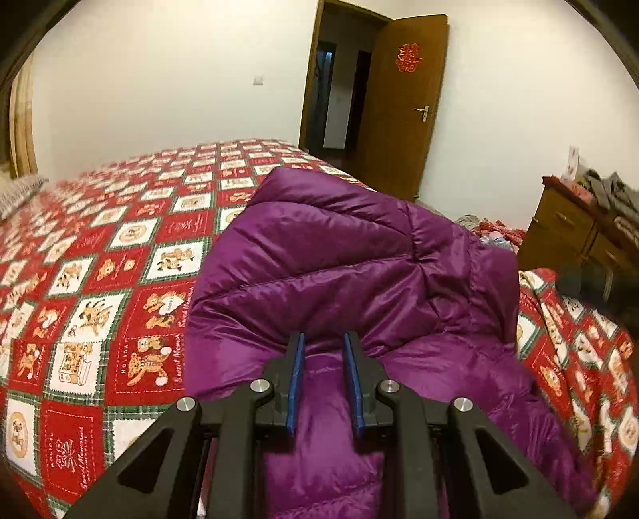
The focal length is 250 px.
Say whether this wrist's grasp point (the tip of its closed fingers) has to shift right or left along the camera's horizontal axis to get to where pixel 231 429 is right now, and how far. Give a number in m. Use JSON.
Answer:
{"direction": "left", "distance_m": 0.023}

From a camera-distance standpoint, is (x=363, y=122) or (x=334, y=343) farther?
(x=363, y=122)

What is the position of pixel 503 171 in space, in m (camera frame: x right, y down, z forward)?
(1.188, -0.688, 1.176)

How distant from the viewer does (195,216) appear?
364 millimetres

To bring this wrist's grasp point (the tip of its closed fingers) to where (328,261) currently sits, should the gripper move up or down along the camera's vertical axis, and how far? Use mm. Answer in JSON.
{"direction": "up", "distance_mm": 43}

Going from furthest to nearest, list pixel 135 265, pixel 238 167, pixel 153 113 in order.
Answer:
pixel 153 113 → pixel 238 167 → pixel 135 265

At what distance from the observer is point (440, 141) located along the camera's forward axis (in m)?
1.59

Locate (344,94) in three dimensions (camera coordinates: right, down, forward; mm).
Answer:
(315, -2390, 2607)

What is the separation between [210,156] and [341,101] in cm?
276.6

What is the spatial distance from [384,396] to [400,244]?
0.09 meters

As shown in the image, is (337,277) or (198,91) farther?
(198,91)

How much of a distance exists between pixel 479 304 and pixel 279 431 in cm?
13.3

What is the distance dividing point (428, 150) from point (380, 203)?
2062mm

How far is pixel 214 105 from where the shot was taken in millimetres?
1351

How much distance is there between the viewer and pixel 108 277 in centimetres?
22.7

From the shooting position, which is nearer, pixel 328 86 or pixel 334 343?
pixel 334 343

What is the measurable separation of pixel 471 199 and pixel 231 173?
1646mm

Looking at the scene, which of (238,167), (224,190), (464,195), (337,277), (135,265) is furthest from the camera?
(464,195)

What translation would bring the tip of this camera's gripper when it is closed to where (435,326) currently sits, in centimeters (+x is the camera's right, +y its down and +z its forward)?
(6.7, -0.6, 0.2)

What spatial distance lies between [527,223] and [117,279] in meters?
1.80

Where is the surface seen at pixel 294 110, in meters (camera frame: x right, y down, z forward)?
(-0.206, -1.345, 1.672)

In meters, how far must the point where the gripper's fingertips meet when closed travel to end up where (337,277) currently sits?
0.04

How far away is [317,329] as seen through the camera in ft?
0.39

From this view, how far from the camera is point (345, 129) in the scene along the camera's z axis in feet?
9.65

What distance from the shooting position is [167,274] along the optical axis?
246 millimetres

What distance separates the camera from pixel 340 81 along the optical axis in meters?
2.44

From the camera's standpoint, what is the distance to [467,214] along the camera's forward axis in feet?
5.16
